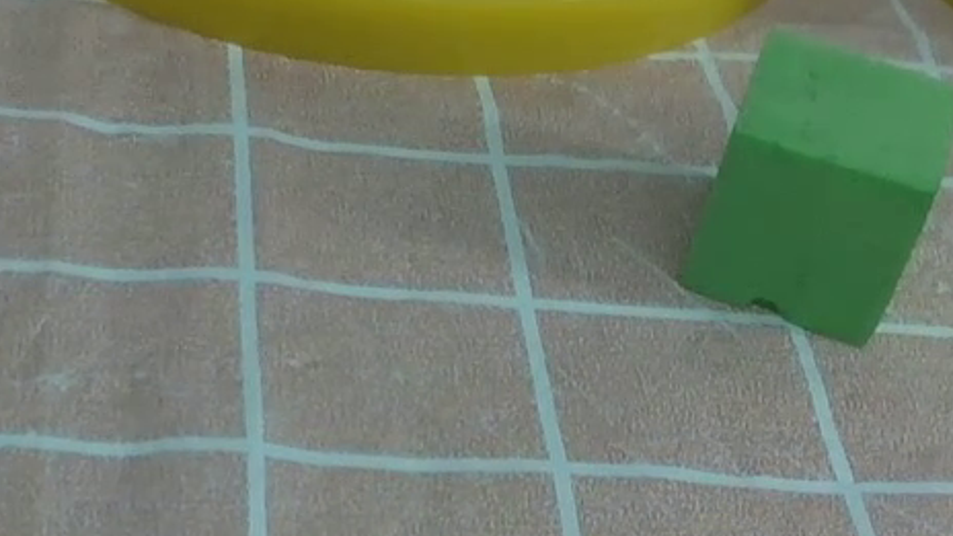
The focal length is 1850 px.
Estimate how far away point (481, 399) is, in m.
0.286
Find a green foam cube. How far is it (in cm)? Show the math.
Position in the image: (834, 163)
Endpoints: (781, 314), (870, 58)
Size in pixels = sqrt((870 - 781)^2 + (314 - 58)^2) = 271 px
Real size: about 4.4 cm
Distance from the camera = focal length * real size / size in pixels = 1850 * 4.4 / 271 = 30.0 cm
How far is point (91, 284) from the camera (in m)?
0.290
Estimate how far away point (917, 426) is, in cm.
29.8
